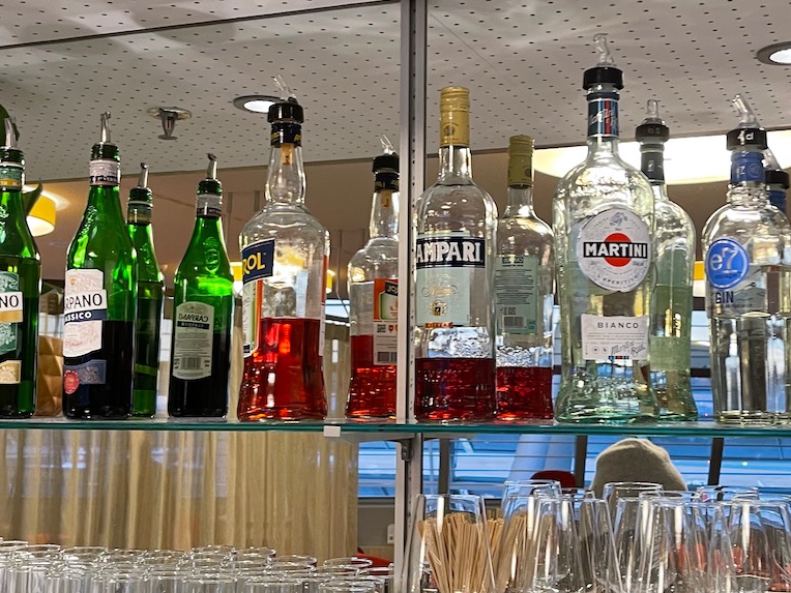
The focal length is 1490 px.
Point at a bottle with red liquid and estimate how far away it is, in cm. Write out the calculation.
Position in the image: (455, 284)
Endpoints: (455, 88), (455, 420)
Size in pixels = 420 - 88 = 332 px
Real size ≈ 31.6 cm
Depth = focal length × real size / size in pixels = 1490 × 31.6 / 332 = 141.8 cm
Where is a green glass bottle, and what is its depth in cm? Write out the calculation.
Position in the image: (101, 299)
Endpoints: (95, 417), (105, 113)
Size in pixels = √((105 - 95)² + (417 - 113)²) = 304 px
Real size ≈ 32.6 cm
Depth = focal length × real size / size in pixels = 1490 × 32.6 / 304 = 159.8 cm
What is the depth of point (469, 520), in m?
1.34
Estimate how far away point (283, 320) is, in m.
1.52
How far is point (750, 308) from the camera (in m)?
1.38
